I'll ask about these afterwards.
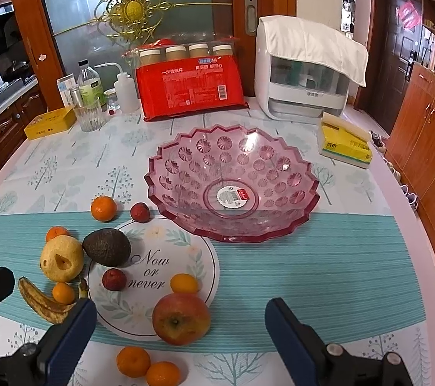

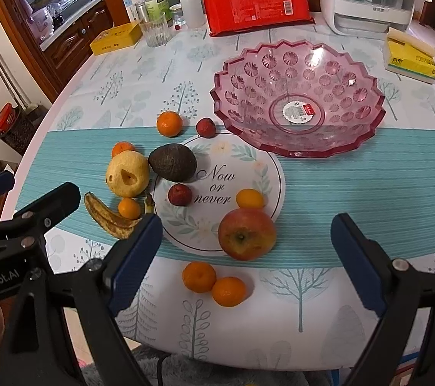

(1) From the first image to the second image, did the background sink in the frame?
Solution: no
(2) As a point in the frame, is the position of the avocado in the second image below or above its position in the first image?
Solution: above
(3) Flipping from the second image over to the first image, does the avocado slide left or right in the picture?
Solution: left
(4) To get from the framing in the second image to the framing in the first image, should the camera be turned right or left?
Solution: right
